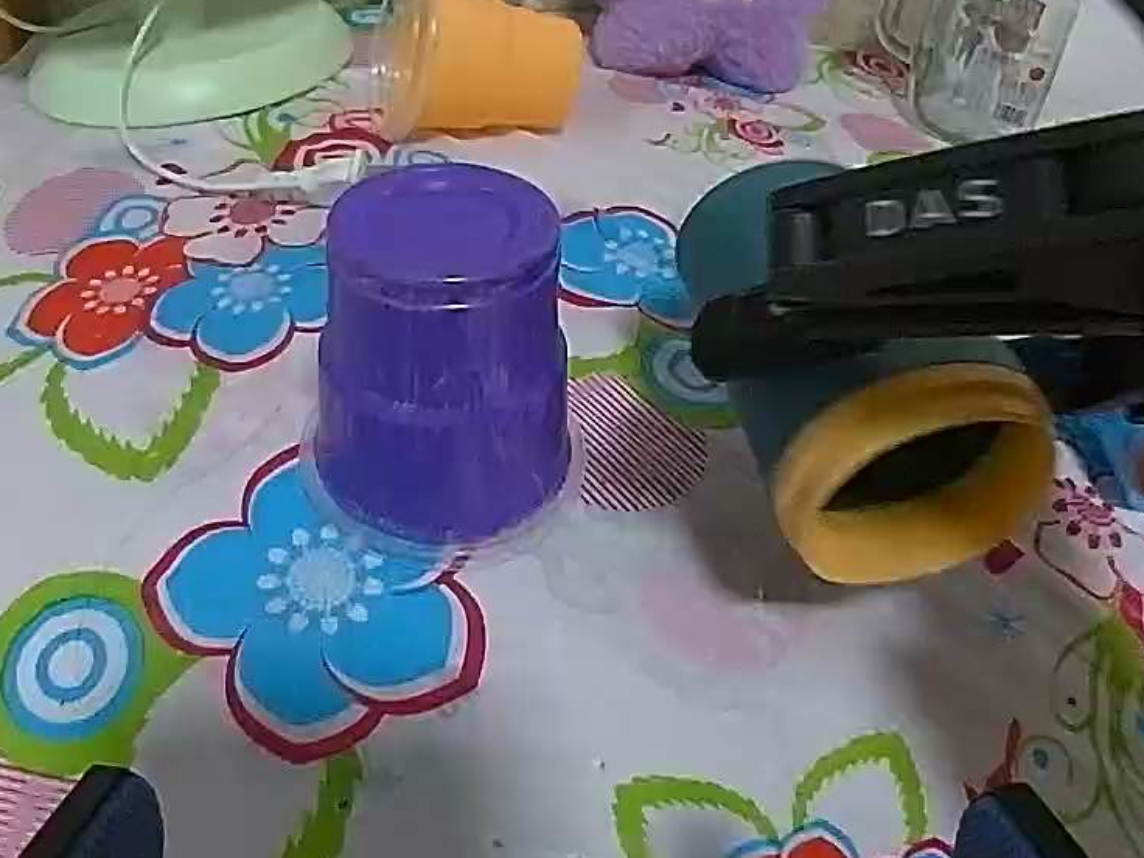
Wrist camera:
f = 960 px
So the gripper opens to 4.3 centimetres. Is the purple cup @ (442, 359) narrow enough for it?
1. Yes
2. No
2.
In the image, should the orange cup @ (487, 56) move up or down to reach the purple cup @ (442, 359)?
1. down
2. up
1.
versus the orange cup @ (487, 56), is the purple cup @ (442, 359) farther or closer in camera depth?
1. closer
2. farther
1.
